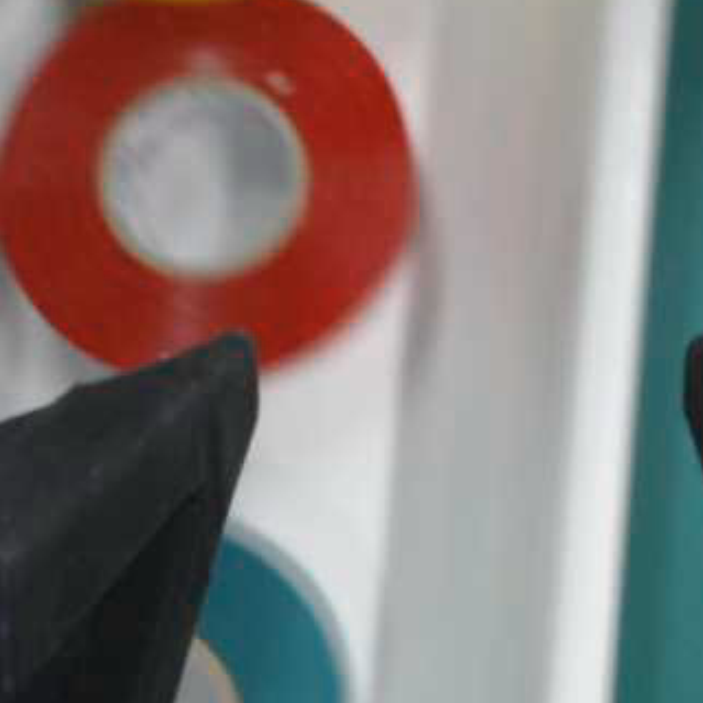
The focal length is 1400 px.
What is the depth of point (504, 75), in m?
0.262
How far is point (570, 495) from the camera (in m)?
0.214
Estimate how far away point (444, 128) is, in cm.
26.2
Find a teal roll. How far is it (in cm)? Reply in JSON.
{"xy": [271, 677], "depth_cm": 23.8}
